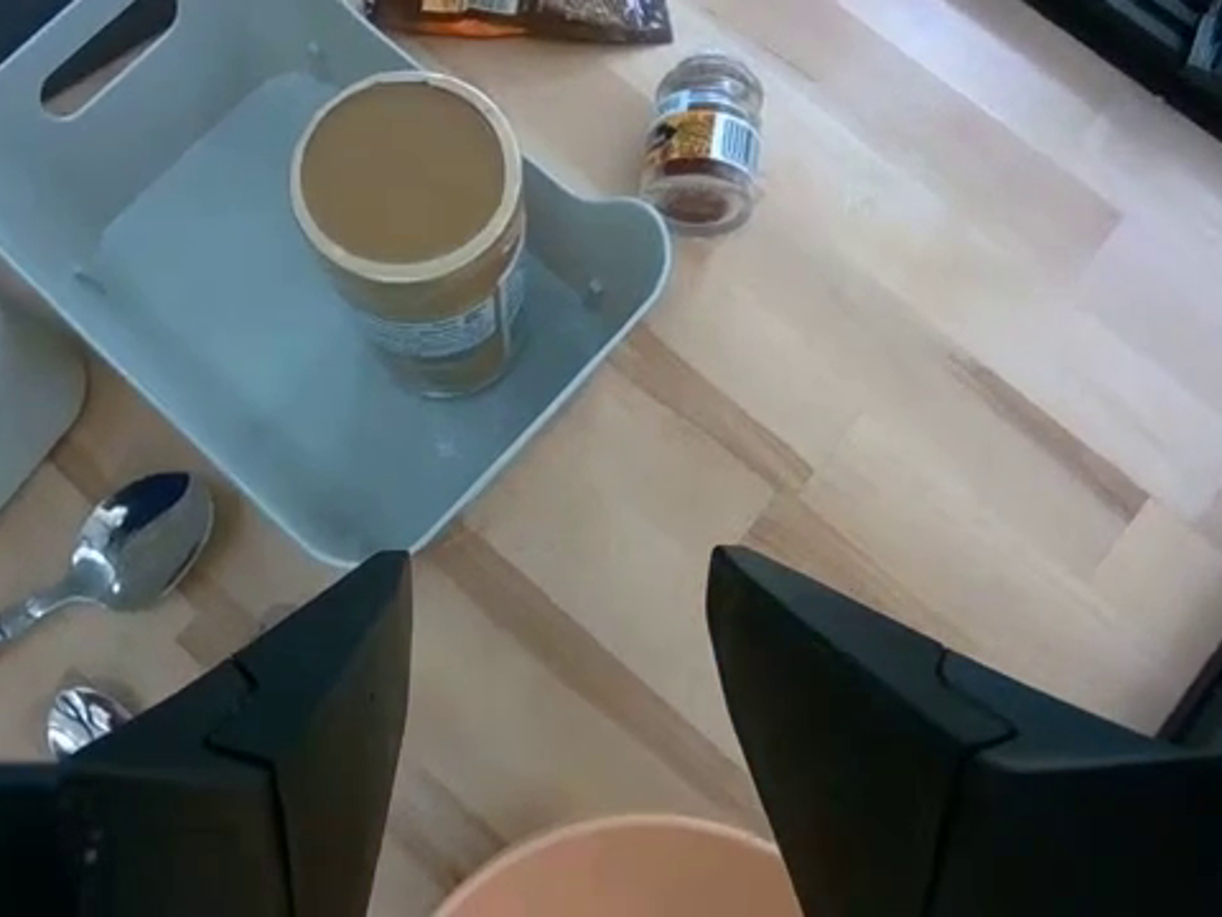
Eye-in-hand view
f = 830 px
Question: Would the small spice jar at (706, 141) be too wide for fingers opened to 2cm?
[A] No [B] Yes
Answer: [B] Yes

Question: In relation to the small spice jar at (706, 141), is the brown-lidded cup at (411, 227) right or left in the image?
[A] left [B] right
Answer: [A] left

